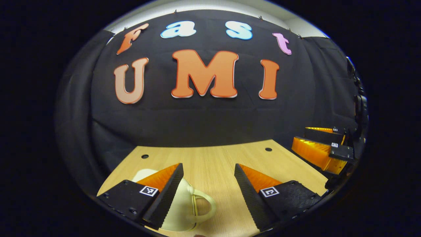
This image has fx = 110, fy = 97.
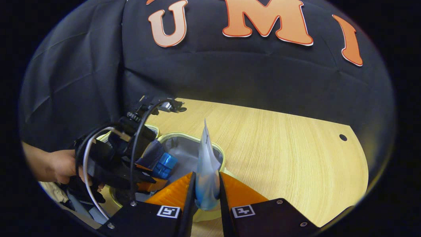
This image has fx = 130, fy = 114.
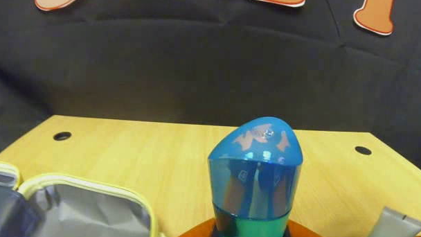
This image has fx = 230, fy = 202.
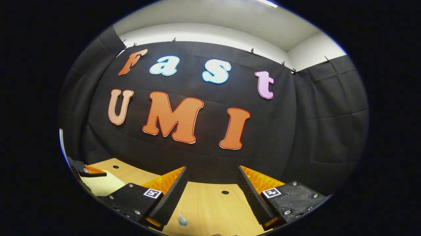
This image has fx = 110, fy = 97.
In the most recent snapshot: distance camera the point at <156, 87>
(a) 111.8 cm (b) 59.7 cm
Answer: (b)
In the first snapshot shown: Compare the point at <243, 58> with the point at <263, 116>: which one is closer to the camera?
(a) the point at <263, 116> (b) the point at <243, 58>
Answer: (b)
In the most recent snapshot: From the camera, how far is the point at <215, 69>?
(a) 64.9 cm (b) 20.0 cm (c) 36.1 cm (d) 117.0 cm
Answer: (a)
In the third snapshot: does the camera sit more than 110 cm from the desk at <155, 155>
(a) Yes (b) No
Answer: (b)
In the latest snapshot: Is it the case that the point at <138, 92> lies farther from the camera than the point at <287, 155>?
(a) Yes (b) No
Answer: (b)
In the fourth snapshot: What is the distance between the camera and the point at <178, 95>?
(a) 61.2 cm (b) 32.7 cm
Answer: (a)
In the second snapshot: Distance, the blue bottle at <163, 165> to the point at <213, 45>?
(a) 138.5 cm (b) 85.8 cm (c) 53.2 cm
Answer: (c)
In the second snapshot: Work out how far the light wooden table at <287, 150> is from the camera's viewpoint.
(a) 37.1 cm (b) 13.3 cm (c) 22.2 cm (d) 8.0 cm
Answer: (a)
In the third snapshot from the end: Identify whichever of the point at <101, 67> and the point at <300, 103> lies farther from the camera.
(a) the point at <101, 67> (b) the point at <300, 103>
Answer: (a)
